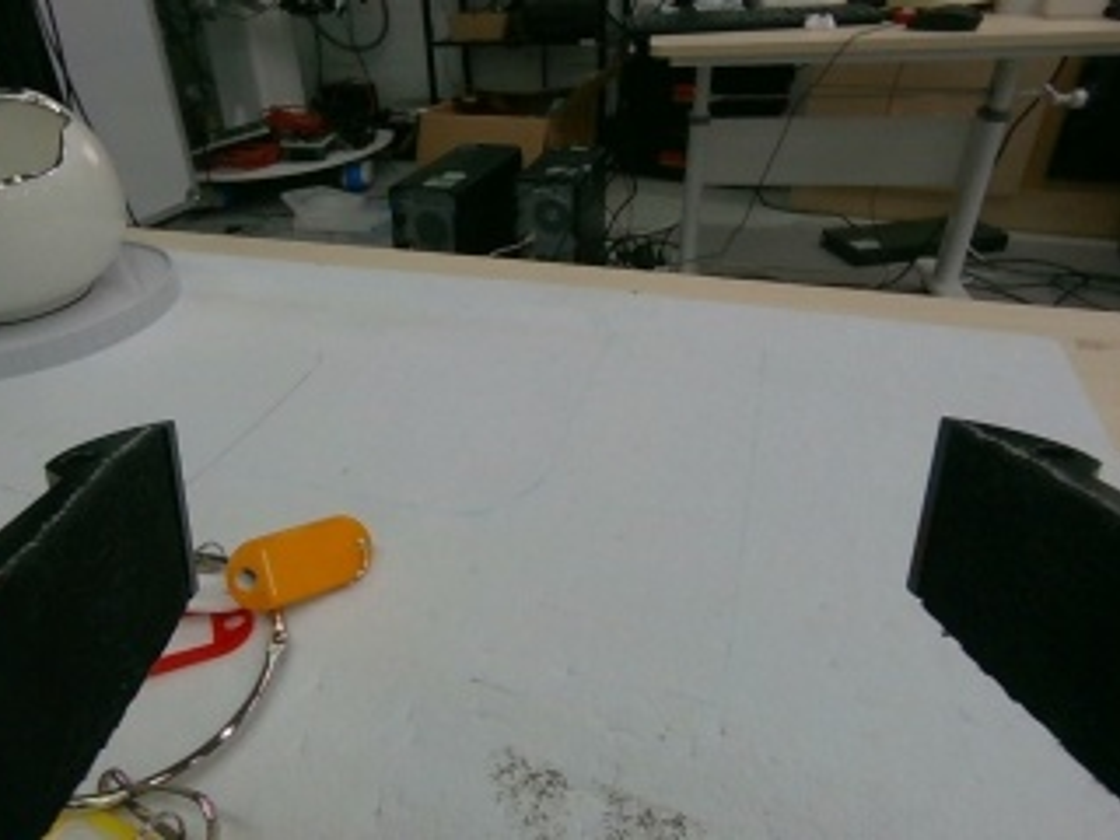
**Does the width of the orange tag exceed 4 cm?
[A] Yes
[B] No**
B

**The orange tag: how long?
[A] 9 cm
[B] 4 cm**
B

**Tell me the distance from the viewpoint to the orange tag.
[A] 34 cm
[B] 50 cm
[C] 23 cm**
C

